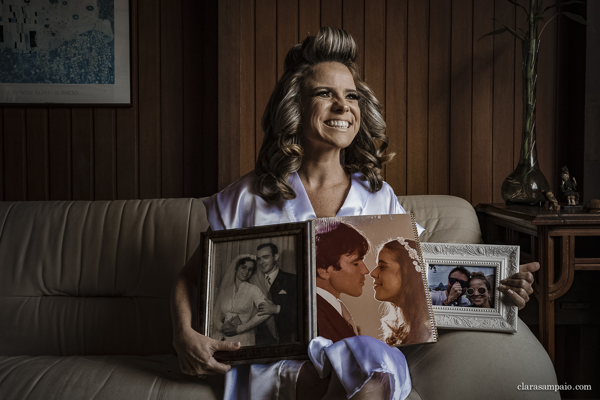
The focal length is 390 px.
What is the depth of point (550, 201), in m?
1.726
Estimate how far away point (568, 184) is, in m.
1.820
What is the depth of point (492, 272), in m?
1.278
